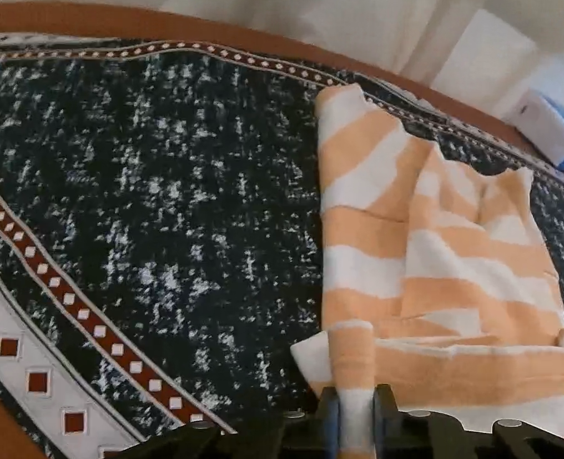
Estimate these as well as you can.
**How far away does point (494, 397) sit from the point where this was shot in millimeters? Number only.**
149

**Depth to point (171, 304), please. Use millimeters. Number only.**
168

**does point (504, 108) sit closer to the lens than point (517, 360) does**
No

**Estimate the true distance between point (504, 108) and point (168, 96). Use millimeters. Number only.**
431

